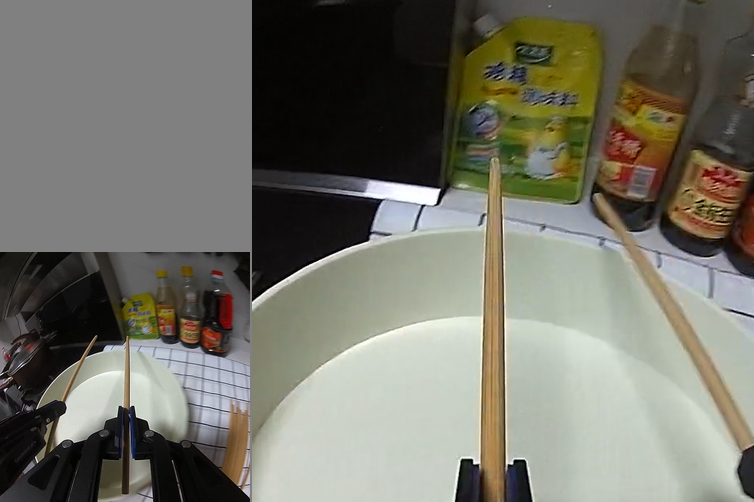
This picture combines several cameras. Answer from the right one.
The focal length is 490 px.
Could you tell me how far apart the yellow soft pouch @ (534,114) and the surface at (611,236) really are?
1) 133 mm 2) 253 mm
1
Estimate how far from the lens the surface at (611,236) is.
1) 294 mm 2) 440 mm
2
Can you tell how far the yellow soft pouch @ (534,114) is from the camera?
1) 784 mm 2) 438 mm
2
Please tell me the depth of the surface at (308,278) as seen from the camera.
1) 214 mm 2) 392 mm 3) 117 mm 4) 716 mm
1
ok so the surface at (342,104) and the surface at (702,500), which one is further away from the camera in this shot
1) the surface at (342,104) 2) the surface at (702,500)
1
